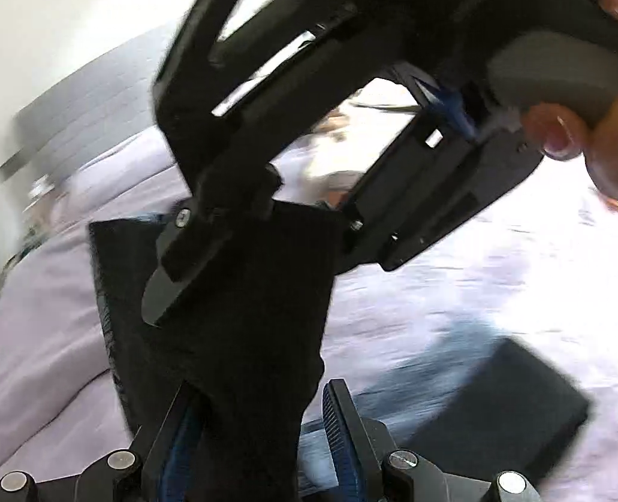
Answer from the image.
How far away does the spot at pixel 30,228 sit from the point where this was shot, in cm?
149.6 cm.
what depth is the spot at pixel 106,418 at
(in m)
0.370 m.
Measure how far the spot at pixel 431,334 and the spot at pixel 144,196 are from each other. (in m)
0.769 m.
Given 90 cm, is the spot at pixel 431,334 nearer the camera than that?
Yes.
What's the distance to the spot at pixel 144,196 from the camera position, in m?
0.857 m.
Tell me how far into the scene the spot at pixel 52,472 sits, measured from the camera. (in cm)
31.5 cm.
